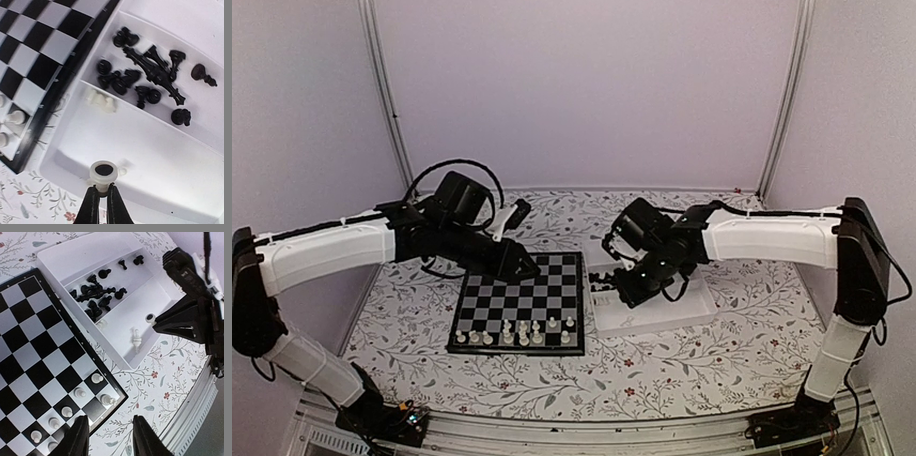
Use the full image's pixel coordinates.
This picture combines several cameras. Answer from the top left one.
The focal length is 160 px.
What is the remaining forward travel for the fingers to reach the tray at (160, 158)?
In the pointing direction, the distance still to close between the jaws and the tray at (160, 158) is 6.4cm.
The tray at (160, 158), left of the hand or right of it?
The side of the gripper that the tray at (160, 158) is on is the right.
